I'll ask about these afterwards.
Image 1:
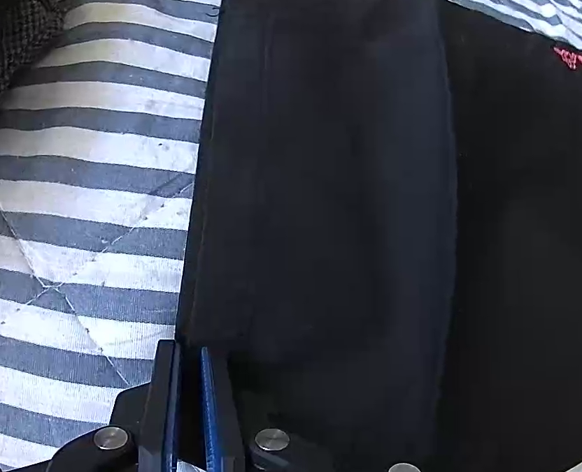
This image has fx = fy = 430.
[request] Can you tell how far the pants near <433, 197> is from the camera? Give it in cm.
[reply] 15.1
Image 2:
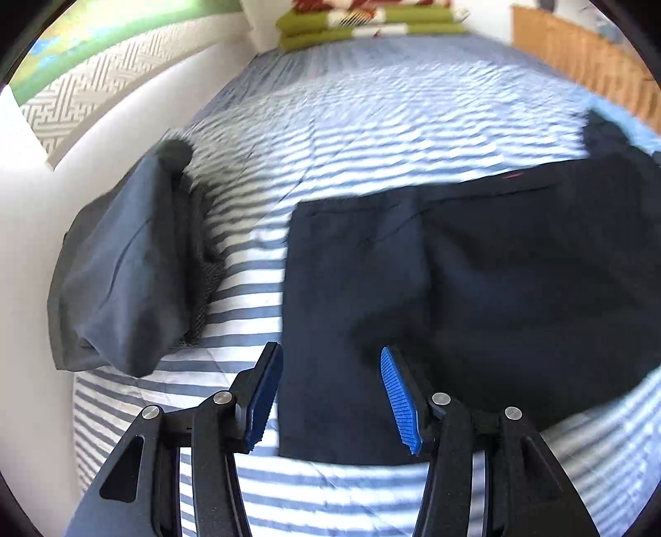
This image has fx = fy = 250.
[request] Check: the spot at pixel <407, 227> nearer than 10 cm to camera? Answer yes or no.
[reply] no
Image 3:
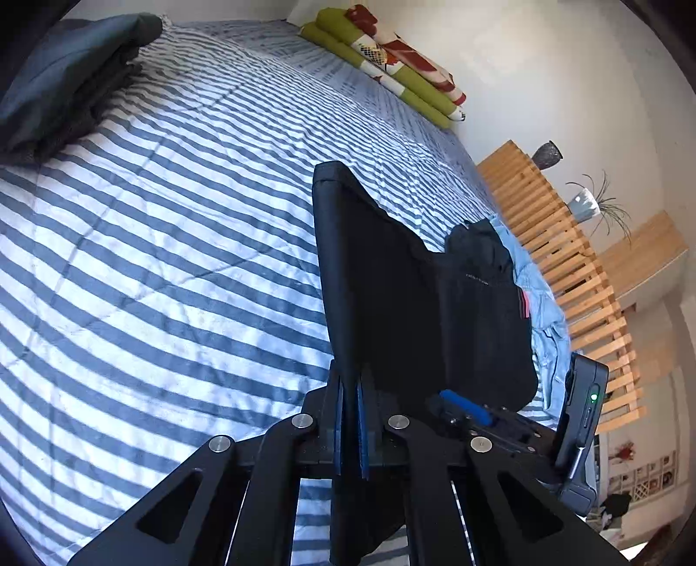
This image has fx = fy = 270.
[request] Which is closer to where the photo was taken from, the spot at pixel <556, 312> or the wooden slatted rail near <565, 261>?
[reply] spot at pixel <556, 312>
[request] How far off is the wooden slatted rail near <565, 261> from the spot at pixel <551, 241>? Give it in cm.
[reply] 10.4
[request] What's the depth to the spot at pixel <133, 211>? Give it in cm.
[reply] 13.9
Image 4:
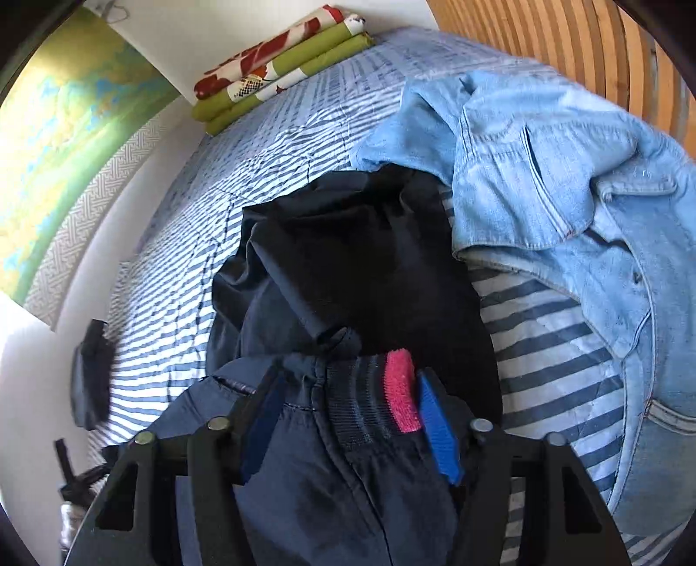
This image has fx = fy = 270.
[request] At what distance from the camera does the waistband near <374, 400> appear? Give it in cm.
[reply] 11.3
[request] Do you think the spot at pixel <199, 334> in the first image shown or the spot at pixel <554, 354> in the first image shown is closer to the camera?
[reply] spot at pixel <199, 334> in the first image shown
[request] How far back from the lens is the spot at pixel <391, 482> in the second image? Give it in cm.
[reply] 12.5
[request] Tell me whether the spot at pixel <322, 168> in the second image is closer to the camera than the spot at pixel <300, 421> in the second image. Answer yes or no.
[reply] no
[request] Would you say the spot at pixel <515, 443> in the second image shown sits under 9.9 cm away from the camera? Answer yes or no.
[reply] yes
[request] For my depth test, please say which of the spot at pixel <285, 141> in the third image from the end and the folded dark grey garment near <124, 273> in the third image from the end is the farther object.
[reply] spot at pixel <285, 141> in the third image from the end
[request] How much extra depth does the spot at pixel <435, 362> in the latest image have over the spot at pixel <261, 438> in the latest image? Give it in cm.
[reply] 4.8
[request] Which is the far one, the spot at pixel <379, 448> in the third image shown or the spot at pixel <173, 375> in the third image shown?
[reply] spot at pixel <173, 375> in the third image shown
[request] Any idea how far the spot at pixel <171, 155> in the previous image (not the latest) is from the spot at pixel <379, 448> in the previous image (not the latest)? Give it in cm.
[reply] 27.4
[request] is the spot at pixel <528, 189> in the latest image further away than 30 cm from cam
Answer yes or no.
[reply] no
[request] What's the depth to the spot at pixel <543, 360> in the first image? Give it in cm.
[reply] 14.4
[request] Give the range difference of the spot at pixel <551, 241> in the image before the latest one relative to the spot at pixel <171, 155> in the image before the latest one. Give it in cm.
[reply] 63.2
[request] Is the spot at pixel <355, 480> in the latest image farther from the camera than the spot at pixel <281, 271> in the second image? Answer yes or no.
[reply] no
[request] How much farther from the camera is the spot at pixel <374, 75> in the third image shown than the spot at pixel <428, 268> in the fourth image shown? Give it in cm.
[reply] 77.2
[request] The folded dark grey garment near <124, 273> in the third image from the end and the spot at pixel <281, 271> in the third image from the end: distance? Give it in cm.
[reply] 14.6
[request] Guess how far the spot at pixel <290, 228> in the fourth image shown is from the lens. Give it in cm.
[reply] 18.9
